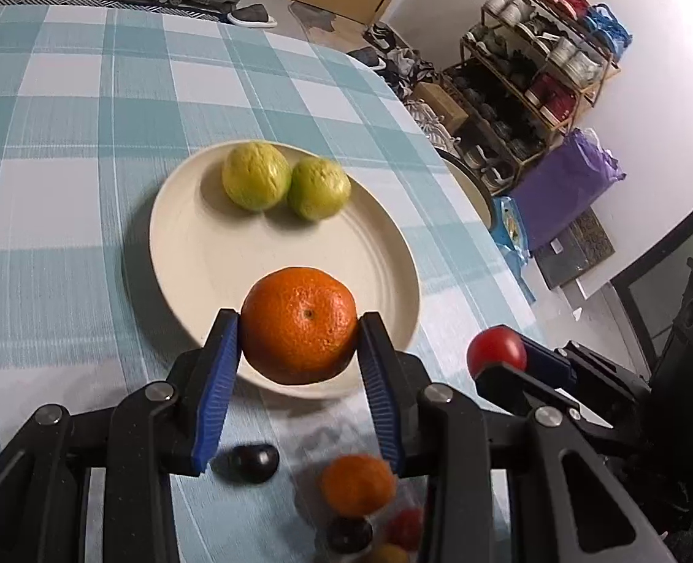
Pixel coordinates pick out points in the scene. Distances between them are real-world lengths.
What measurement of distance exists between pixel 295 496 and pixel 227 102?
33.4 centimetres

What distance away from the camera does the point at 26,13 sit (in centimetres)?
21.9

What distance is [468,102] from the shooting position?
1557 mm

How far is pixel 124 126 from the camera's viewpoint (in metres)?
0.240

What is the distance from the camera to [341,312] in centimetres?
12.2

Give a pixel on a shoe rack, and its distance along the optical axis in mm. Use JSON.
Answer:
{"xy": [536, 66], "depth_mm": 1359}

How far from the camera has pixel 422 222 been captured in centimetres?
38.6

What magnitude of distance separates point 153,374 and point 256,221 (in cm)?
13.2

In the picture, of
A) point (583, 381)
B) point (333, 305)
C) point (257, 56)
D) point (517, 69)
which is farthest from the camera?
point (517, 69)

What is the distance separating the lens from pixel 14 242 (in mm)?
158

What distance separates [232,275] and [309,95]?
0.272 meters

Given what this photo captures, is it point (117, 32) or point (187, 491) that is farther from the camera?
point (117, 32)

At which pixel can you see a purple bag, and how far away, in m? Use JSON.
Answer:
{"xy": [567, 182], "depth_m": 1.289}

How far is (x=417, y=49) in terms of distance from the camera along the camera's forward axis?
6.841ft

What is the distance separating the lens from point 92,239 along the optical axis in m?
0.191

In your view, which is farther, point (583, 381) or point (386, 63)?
point (386, 63)

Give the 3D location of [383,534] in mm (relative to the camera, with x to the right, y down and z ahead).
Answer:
(29, 163, 201)

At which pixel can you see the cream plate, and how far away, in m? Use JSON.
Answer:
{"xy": [211, 262], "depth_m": 0.228}

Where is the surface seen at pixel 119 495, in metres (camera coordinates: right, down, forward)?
(-0.038, 0.040, 0.050)

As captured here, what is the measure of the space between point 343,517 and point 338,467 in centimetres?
3.5
